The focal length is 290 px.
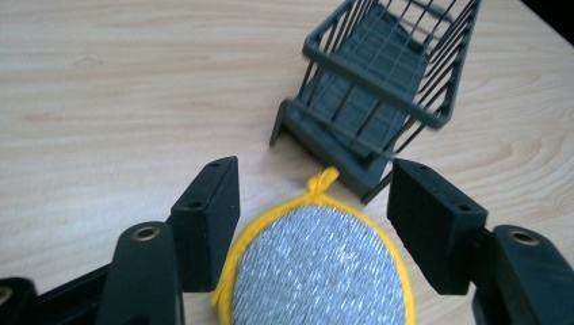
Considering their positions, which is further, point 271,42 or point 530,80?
point 530,80

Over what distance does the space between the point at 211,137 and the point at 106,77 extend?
4.12 inches

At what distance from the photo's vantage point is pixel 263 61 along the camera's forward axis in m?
0.302

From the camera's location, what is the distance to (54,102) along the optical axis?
22.2cm

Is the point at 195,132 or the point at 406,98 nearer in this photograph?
the point at 406,98

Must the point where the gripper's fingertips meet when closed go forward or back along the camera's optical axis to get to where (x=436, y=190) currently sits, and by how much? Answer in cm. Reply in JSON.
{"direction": "back", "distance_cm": 3.4}

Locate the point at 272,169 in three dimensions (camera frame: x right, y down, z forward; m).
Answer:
(-0.012, 0.006, 0.237)

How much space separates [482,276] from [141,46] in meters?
0.306

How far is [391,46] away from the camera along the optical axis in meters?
0.309

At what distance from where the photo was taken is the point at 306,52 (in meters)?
0.165

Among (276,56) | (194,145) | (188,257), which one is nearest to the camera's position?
(188,257)

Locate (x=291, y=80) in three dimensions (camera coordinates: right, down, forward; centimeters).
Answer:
(0.5, -8.3, 29.7)

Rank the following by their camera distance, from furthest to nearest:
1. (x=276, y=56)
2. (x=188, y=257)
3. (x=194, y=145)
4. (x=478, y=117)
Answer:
(x=478, y=117)
(x=276, y=56)
(x=194, y=145)
(x=188, y=257)

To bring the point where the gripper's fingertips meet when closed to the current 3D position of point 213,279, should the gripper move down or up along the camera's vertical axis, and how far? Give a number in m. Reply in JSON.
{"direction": "down", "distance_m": 0.023}

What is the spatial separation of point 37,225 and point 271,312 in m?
0.151

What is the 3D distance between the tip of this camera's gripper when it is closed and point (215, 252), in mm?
49

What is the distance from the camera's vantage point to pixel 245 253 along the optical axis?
169 millimetres

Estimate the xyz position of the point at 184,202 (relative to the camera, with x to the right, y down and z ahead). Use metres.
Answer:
(-0.026, 0.010, 0.073)

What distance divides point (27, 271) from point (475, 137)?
15.48 inches

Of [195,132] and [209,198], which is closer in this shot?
[209,198]

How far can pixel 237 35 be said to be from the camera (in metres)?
0.314

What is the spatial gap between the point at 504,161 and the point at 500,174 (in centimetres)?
2.1

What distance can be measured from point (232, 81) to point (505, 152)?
299 millimetres

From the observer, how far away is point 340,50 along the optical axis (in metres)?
0.275

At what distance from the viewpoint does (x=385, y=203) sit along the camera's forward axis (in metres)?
0.244

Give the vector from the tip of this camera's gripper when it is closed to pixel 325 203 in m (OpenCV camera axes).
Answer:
(0.016, 0.020, 0.084)

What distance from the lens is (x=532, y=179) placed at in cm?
30.3
